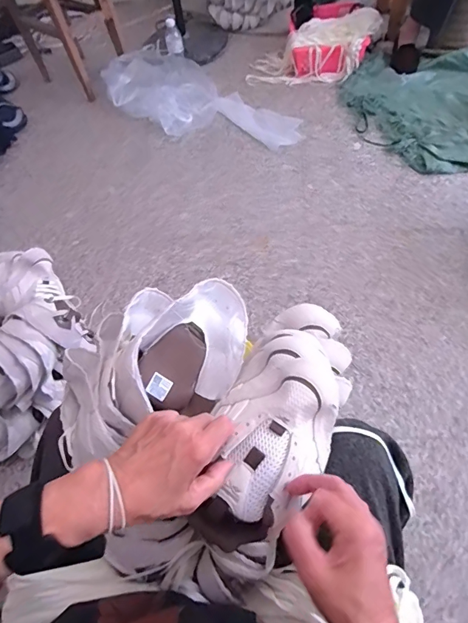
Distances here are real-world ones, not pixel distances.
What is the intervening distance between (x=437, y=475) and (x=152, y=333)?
703mm

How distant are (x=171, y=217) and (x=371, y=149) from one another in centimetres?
71.2

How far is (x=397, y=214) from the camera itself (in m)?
1.219

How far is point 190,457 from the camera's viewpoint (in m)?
0.340

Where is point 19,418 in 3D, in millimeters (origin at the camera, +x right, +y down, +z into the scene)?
(-472, 235, 895)

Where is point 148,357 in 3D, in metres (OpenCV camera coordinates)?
(-0.101, 0.054, 0.482)

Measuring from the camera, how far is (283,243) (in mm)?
1200

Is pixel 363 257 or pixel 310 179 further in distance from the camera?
pixel 310 179

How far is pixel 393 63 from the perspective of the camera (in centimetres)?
157.8

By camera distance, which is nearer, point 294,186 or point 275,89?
point 294,186

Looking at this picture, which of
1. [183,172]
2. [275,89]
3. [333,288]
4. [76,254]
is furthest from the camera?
[275,89]

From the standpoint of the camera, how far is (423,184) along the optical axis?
126.5 centimetres

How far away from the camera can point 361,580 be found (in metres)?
0.302

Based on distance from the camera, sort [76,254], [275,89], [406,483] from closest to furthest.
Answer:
1. [406,483]
2. [76,254]
3. [275,89]

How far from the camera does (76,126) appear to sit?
1.529m

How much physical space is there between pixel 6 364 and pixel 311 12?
1.748m

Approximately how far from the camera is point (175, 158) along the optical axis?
1425 millimetres

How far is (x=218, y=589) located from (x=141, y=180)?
4.050 ft

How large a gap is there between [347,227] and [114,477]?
41.33 inches

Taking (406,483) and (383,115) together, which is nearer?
(406,483)

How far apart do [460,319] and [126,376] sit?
0.900m

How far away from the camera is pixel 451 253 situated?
3.689ft

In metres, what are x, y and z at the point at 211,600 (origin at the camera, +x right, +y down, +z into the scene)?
(-0.025, 0.324, 0.454)
